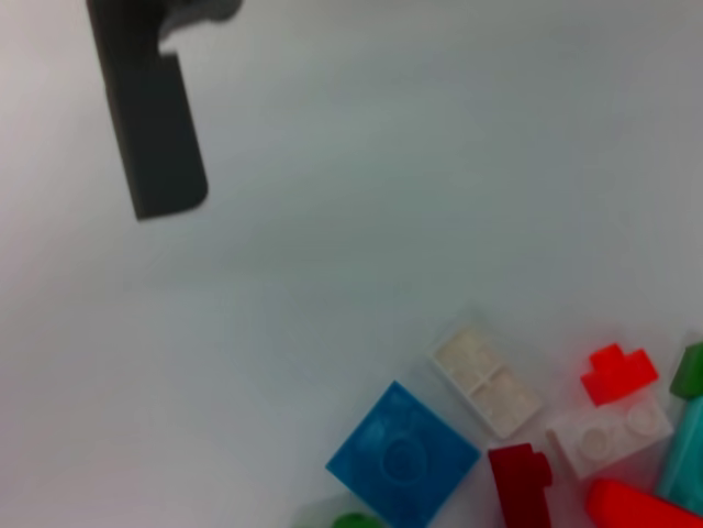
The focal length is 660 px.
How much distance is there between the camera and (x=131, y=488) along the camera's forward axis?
199 millimetres

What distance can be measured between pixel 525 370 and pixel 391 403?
0.142 ft

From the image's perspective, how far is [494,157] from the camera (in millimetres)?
224

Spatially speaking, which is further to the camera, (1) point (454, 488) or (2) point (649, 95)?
(2) point (649, 95)

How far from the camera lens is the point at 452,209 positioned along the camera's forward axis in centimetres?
21.9

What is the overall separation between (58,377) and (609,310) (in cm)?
17.2

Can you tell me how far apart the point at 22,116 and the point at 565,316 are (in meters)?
0.19

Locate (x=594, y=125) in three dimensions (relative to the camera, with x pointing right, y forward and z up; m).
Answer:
(0.080, 0.226, 0.048)

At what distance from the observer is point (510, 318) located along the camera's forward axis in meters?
0.21

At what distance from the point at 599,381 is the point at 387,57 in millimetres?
128

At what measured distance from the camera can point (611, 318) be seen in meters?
0.21

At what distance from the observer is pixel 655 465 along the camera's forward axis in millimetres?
196

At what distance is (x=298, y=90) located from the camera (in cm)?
23.1

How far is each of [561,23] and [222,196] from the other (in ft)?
0.44

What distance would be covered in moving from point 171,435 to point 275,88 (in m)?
0.12

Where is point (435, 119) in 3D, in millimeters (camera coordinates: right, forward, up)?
(26, 227, 51)

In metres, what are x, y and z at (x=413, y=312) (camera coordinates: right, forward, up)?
(0.018, 0.211, -0.014)

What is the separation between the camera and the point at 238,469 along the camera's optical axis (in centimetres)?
20.0

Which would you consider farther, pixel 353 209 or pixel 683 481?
pixel 353 209

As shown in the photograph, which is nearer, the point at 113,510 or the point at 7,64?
the point at 113,510

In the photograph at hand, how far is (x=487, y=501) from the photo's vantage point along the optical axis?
19.5 centimetres
